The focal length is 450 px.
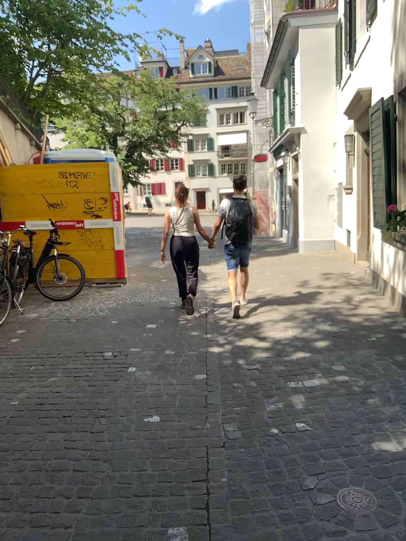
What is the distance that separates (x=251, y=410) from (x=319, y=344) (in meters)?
1.43

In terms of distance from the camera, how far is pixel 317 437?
8.79 feet

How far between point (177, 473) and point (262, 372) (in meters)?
1.49

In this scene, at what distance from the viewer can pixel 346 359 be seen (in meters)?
3.83

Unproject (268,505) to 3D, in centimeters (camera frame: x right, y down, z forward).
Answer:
(31, 112, 215)

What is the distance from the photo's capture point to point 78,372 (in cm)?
389

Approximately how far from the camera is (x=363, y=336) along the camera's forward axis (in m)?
4.36

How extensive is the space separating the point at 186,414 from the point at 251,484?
0.88 m

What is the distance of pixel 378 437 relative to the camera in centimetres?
262

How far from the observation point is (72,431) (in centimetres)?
290

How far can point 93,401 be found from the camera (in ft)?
10.9

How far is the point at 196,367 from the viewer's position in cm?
397

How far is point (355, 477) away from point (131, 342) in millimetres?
2857

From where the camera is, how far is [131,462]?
2.55 meters

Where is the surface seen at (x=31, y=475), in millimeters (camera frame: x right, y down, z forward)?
(-927, 1114, 2445)

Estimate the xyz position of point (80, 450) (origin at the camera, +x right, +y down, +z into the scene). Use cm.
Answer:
(-73, 107, 268)
